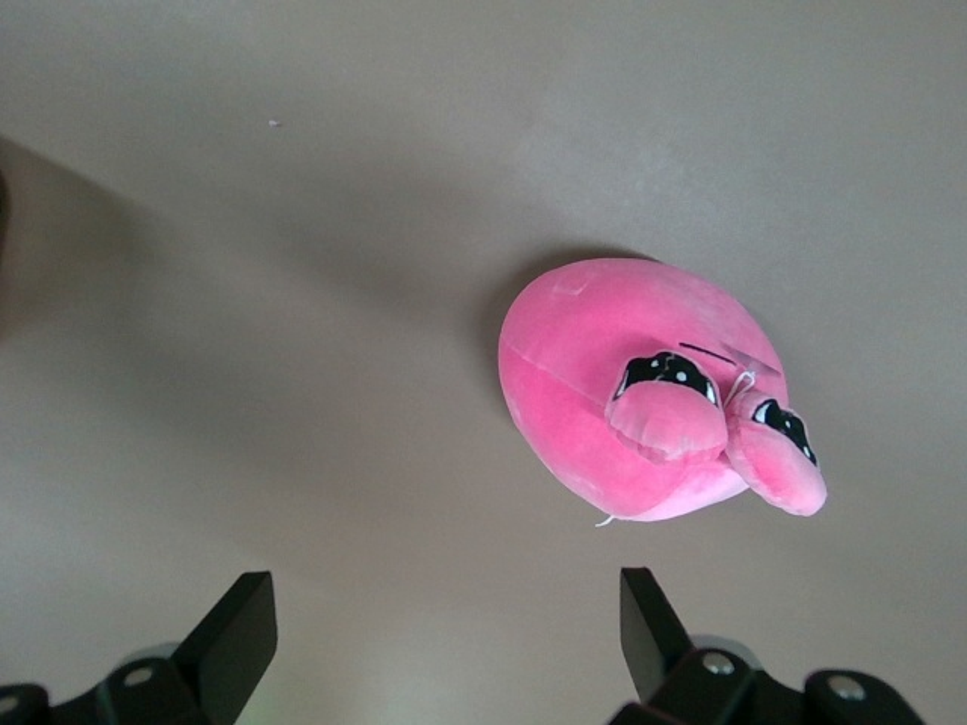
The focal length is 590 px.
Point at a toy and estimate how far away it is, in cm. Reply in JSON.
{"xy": [642, 381], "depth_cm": 26.6}
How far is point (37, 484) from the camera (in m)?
0.505
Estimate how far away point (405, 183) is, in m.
0.411
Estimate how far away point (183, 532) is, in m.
0.513
